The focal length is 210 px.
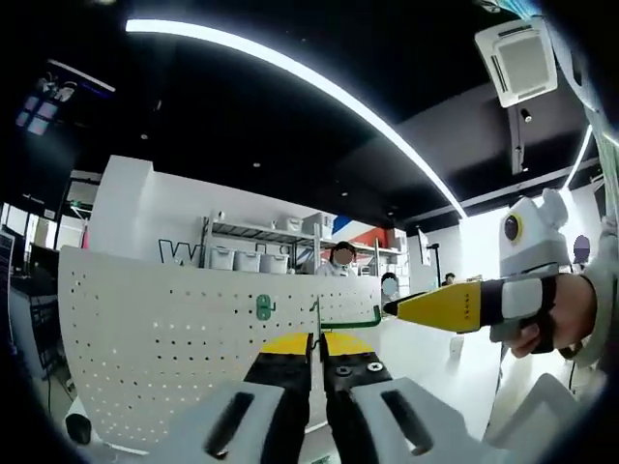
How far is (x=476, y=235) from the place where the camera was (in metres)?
4.210

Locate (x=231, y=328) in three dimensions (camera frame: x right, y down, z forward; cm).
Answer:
(-12.7, 14.3, 27.8)

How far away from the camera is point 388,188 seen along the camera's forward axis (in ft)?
12.051

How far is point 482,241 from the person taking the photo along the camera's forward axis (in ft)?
13.268

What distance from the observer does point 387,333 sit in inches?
48.95

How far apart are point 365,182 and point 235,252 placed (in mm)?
2483

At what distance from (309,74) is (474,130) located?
100.73 inches

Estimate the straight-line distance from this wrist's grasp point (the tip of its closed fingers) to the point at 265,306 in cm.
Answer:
22.2

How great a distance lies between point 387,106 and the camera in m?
1.950

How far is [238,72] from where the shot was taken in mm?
1444

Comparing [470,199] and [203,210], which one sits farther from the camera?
[470,199]

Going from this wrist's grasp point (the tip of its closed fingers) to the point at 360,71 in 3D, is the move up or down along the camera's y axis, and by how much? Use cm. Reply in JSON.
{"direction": "up", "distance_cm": 170.3}

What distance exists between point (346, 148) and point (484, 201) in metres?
4.157

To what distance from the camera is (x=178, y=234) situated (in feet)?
7.450

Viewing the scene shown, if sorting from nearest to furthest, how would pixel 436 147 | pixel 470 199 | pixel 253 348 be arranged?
1. pixel 253 348
2. pixel 436 147
3. pixel 470 199

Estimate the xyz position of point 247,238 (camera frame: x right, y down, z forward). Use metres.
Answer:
(-0.967, 0.028, 2.898)

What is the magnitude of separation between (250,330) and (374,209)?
4396 millimetres

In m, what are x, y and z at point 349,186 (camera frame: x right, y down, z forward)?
(0.646, -0.892, 3.527)

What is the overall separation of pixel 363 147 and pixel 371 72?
1220 mm

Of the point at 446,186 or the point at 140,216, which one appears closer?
the point at 140,216

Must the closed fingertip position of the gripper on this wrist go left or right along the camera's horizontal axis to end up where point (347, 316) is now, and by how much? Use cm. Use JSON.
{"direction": "right", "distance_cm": 8.1}

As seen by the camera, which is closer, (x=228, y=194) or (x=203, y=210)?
(x=203, y=210)

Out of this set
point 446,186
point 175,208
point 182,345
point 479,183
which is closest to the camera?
point 182,345

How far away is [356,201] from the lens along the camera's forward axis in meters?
4.012

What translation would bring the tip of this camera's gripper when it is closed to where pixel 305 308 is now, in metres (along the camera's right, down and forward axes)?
(-0.013, 0.087, 0.247)

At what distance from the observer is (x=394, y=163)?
9.825ft

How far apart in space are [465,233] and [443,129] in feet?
11.845
